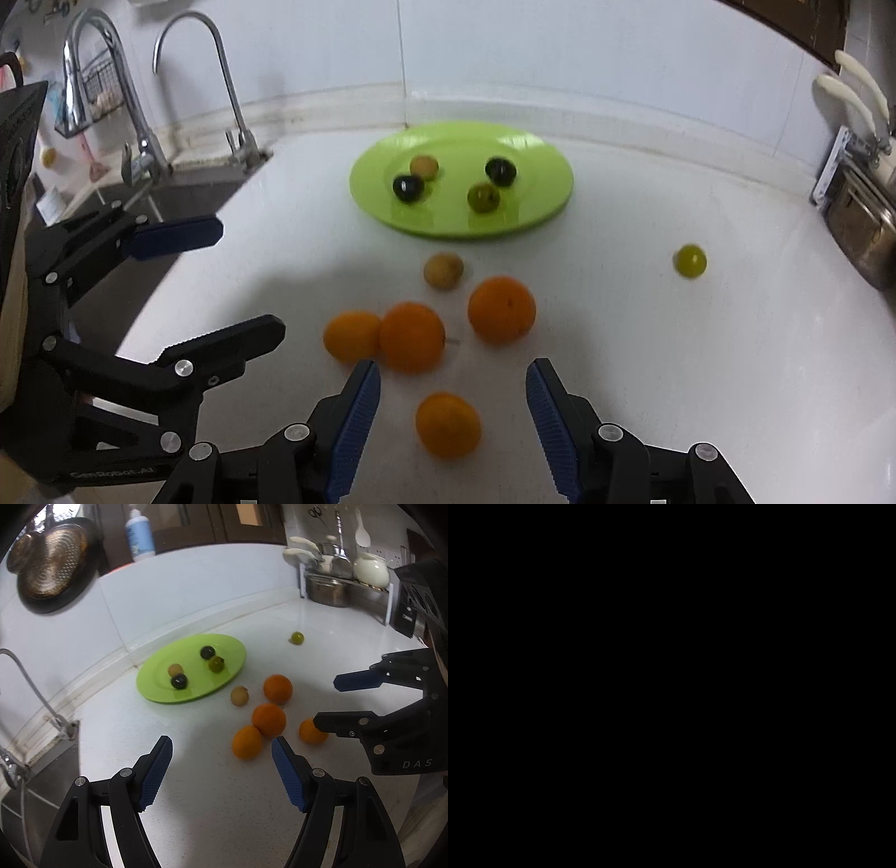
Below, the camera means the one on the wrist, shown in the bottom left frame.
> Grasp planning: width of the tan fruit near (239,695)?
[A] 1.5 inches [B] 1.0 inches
B
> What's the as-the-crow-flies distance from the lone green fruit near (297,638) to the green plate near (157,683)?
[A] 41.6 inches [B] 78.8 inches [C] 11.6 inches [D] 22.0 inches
C
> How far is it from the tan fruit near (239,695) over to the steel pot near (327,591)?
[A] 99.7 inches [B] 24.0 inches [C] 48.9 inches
B
